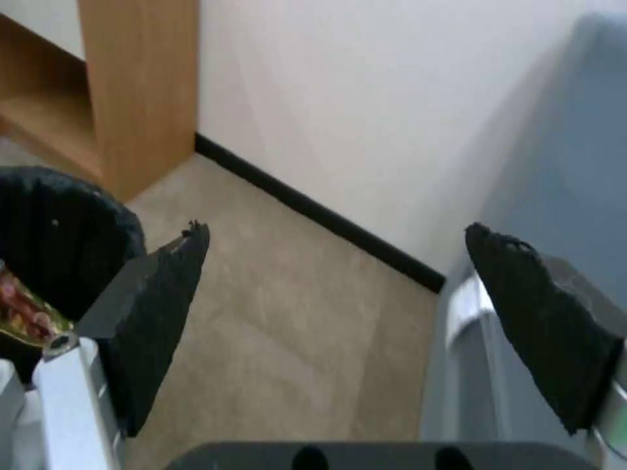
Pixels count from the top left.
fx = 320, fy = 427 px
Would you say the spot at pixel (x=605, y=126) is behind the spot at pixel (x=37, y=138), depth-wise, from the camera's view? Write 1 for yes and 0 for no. 0
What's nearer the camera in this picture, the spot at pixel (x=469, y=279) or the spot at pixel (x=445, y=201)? The spot at pixel (x=469, y=279), by the look of it.
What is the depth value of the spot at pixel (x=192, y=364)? About 609mm from the camera.
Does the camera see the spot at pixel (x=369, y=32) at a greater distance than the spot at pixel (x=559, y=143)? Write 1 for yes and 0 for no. 1
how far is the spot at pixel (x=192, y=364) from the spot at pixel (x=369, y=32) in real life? Roughly 643mm.
